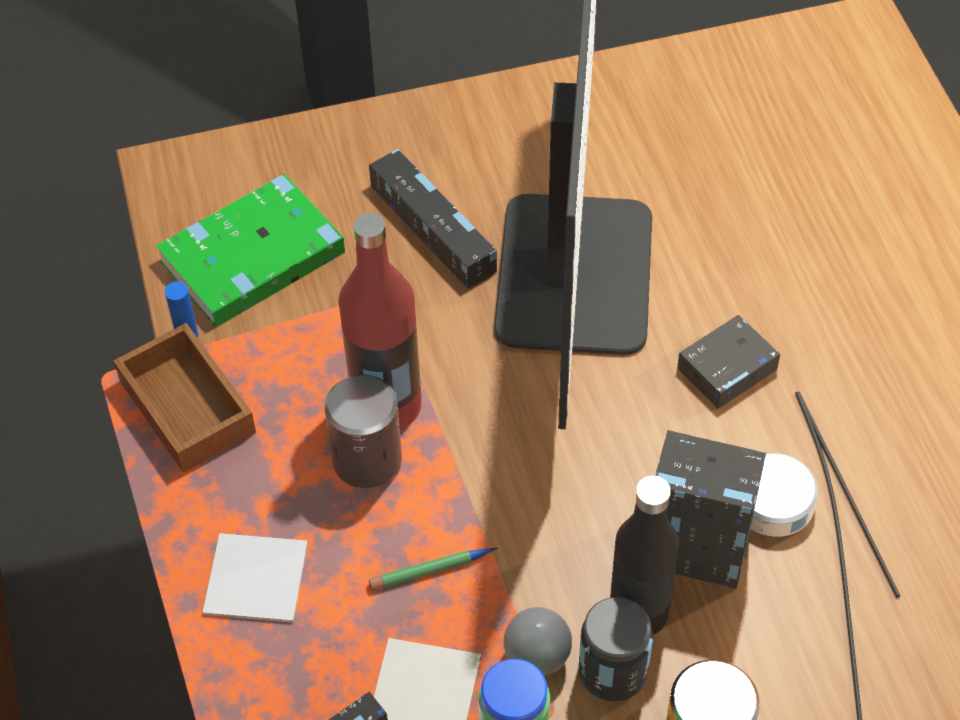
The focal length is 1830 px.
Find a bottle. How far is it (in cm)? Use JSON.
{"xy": [647, 553], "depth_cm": 169.2}
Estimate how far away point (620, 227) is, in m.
2.110
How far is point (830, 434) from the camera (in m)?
1.952
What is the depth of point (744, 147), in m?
2.192
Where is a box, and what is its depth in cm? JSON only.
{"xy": [728, 361], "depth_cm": 197.2}
